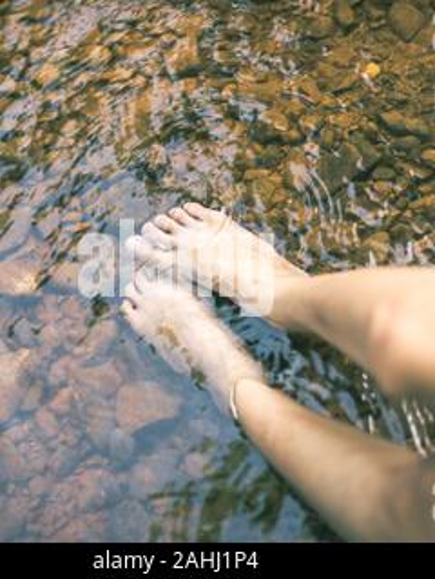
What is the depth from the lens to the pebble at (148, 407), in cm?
201.6
